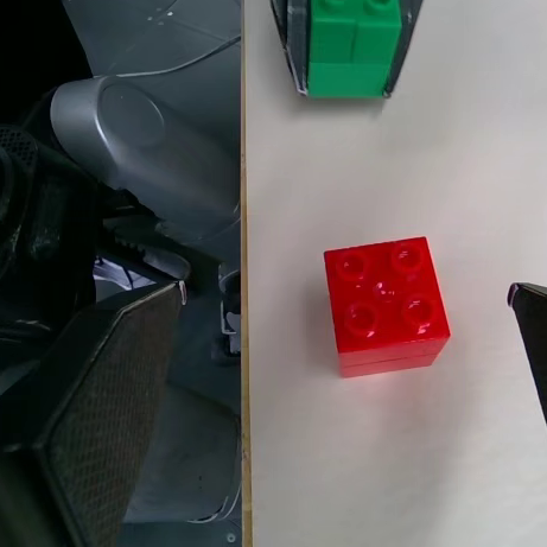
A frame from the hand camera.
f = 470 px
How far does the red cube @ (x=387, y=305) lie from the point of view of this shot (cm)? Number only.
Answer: 12.8
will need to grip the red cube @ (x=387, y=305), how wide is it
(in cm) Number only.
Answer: 3.0
